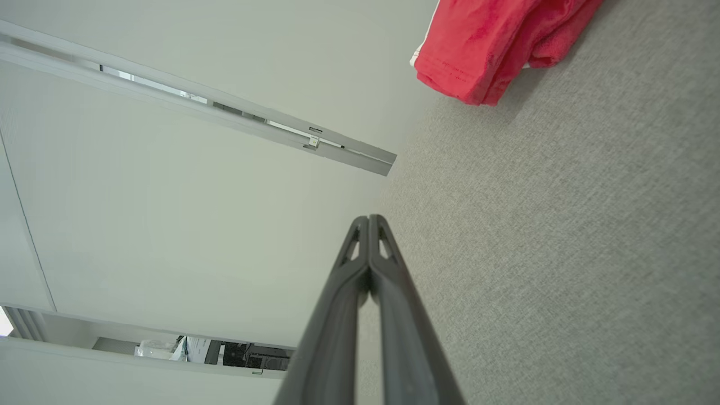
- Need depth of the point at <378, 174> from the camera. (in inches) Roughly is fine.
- I'd say 33 in.
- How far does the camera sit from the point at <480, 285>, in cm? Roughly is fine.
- Close to 20 cm.
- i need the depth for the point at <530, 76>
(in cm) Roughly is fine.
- 21 cm, roughly.
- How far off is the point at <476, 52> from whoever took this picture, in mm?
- It's roughly 198 mm from the lens.
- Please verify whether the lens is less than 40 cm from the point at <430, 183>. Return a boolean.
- true
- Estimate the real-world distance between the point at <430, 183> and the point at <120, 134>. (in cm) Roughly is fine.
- It comes to 83 cm.
